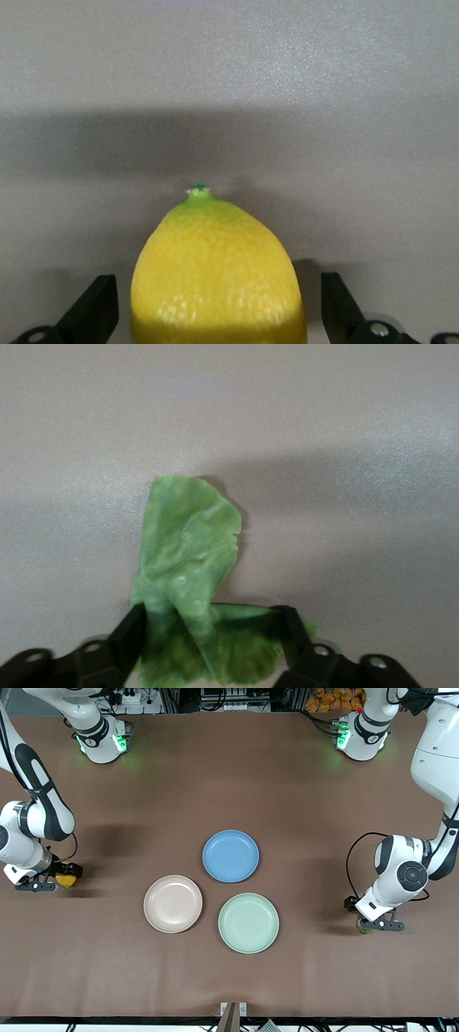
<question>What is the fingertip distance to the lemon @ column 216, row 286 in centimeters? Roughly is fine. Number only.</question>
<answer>6</answer>
